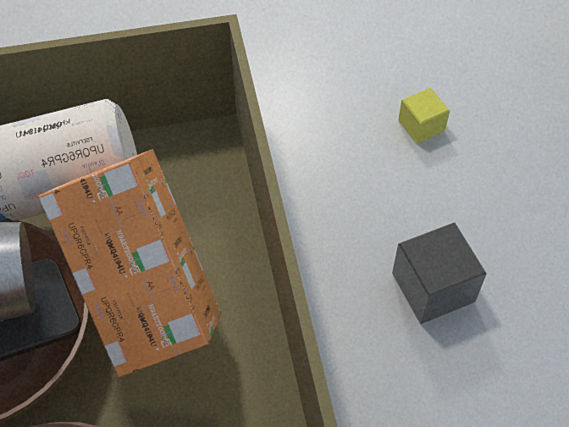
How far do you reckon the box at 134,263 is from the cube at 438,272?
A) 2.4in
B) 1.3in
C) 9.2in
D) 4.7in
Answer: C) 9.2in
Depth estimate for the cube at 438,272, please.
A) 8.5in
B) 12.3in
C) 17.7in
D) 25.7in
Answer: D) 25.7in
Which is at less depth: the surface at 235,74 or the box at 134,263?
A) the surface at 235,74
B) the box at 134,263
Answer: B) the box at 134,263
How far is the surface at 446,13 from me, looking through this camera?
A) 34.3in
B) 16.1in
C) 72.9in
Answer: A) 34.3in
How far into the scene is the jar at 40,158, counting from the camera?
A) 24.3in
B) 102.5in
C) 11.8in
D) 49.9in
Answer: A) 24.3in
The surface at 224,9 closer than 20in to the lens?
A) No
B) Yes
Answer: A) No
